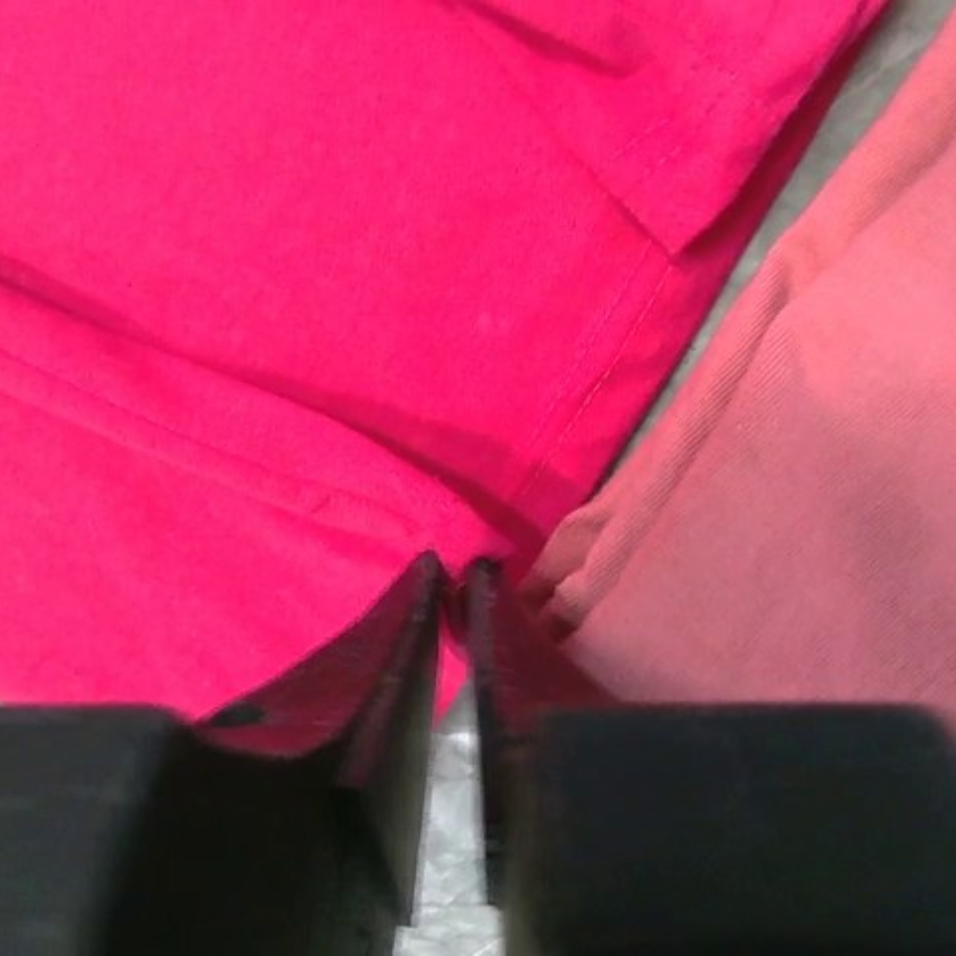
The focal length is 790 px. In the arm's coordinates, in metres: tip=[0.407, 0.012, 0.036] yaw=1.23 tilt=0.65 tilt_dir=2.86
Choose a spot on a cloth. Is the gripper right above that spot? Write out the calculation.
Cloth: at (857, 512)
Going straight down, the gripper lands at: (456, 562)
Offset right in the image ≈ 0.062 m
Offset up in the image ≈ 0.021 m
Image right, in the arm's axes = (cos(yaw), sin(yaw)) = (cos(1.23), sin(1.23)) = (0.334, 0.942)
Image up, in the arm's axes = (-sin(yaw), cos(yaw)) = (-0.942, 0.334)
Move = offset right × image right + offset up × image up = 0.062 × (0.334, 0.942) + 0.021 × (-0.942, 0.334) = (0.001, 0.065) m
New position = tip + move = (0.407, 0.012) + (0.001, 0.065) = (0.408, 0.077) m
Distance to move = √(0.001² + 0.065²) = 0.065 m
Lined up (within 0.02 m)? 0.065 ≥ 0.02, so no
